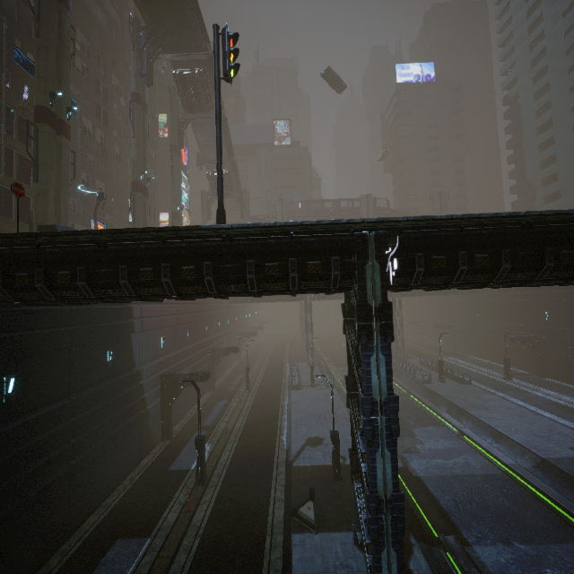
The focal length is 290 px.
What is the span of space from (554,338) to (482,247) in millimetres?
33686

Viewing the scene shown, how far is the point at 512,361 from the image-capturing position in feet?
127

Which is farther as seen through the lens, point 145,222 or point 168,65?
point 168,65

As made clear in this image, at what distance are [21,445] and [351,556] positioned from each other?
13047 millimetres

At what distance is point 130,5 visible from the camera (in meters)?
41.2

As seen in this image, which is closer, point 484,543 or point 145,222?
point 484,543

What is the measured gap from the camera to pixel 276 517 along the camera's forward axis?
13164 millimetres

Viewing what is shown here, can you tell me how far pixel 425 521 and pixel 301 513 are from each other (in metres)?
6.10

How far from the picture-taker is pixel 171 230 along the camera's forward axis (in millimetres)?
8555

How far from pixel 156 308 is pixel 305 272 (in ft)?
52.5

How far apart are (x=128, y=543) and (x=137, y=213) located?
25.0 m

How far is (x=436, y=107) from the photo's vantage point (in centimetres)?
7150

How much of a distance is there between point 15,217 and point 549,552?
35788 millimetres

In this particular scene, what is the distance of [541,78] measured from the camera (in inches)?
1921

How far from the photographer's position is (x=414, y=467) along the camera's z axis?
1850 cm

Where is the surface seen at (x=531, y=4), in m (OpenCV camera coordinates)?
(42.10, -48.59, 49.44)

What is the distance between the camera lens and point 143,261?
923 cm

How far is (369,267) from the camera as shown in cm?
941

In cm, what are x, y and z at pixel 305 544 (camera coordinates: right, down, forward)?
(75, 1046, 1164)

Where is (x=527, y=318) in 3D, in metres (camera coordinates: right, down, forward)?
(30.05, 3.97, 35.81)

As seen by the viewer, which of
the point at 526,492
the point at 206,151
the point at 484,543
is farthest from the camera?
the point at 206,151

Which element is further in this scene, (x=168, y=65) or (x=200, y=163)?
(x=168, y=65)

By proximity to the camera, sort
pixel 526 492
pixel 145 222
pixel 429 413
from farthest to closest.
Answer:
1. pixel 145 222
2. pixel 429 413
3. pixel 526 492
